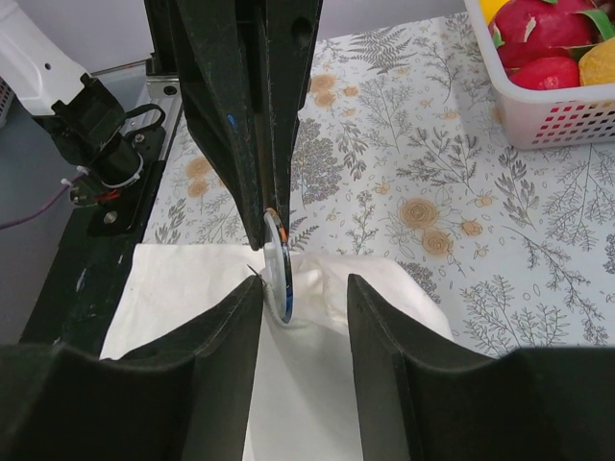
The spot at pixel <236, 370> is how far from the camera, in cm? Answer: 9.2 centimeters
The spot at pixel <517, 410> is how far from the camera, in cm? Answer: 3.4 centimeters
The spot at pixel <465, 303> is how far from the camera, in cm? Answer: 34.3 centimeters
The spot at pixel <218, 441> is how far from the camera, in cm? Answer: 7.7 centimeters
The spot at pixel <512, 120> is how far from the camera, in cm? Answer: 37.5 centimeters
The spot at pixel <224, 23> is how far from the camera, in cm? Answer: 12.5 centimeters
